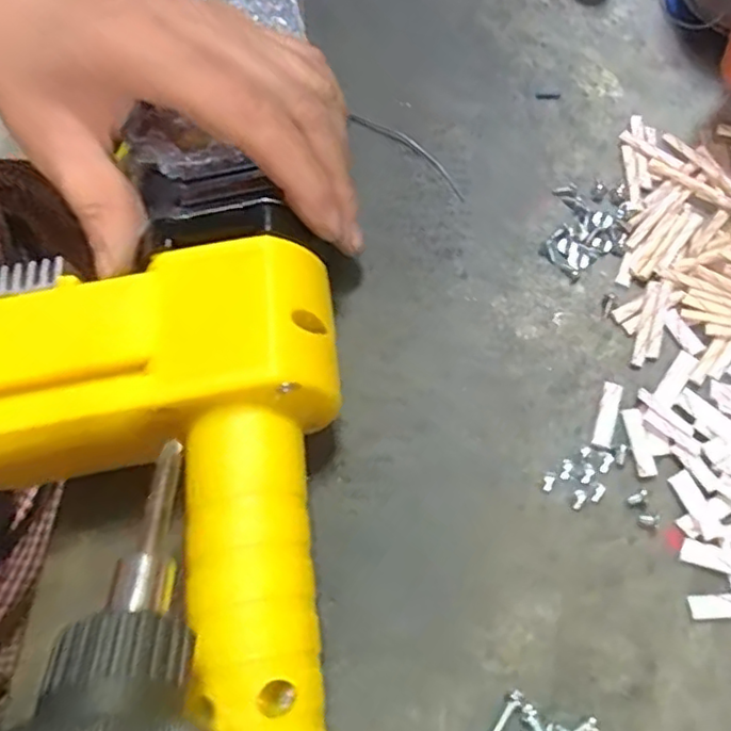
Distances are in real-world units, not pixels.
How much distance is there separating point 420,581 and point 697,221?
16.6cm

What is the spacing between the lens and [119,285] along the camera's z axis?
20.5 centimetres

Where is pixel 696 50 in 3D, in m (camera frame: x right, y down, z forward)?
(0.147, -0.140, 0.259)

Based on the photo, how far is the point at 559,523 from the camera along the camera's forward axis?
0.689 ft

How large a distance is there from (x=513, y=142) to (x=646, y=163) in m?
0.055

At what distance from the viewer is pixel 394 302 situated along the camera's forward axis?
0.241 meters

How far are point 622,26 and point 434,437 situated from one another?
20.7 centimetres

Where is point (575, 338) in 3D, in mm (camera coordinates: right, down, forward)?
(78, -10, 230)

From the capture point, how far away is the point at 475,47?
0.277 meters

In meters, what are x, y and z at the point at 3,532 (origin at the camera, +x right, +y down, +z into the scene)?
(-0.158, 0.073, 0.327)

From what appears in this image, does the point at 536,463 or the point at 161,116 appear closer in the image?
the point at 536,463

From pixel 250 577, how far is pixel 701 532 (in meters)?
0.139

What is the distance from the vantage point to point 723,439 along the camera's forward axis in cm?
20.3

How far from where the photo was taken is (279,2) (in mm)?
270

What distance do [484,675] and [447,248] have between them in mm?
145

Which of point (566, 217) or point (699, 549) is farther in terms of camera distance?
point (566, 217)

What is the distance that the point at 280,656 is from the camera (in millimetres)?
170

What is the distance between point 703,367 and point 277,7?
0.736 ft

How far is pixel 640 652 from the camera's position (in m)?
0.196

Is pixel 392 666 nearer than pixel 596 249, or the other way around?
pixel 392 666

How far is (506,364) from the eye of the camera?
0.228 meters
